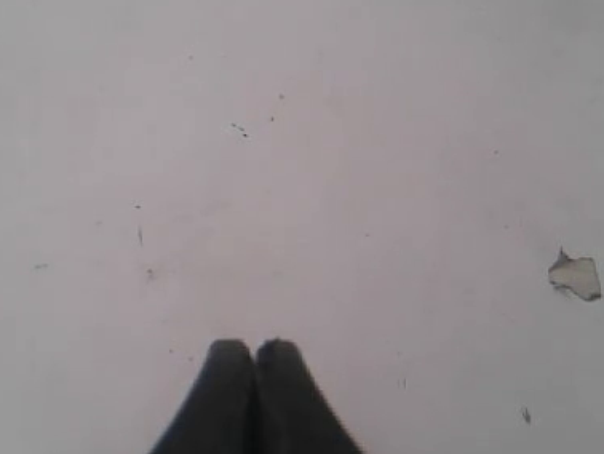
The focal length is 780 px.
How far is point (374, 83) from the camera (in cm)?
36.0
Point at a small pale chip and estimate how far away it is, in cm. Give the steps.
Pixel: (574, 275)
Opposite edges: (555, 263), (599, 284)
Size in pixels = √((599 - 555)² + (284 - 263)²) = 49 px
True size ≈ 1.8 cm
Depth = focal length × true size / size in pixels = 780 × 1.8 / 49 = 28.7 cm
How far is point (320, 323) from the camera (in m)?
0.269
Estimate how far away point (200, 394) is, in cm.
9.7
